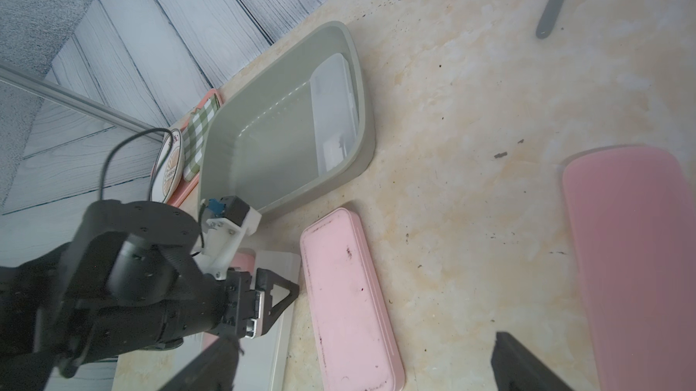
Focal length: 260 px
Taking the dark teal handle as the fixed target, in which direction, right or left, must the pale pink pencil case at (362, 370) travel within the frame?
Answer: right
Using the pale pink pencil case at (362, 370) as the origin, is the dark teal handle up or down along the image's vertical axis?
Answer: up
do the fingertips overshoot the dark teal handle when the gripper goes 10 centimetres forward?
Answer: no
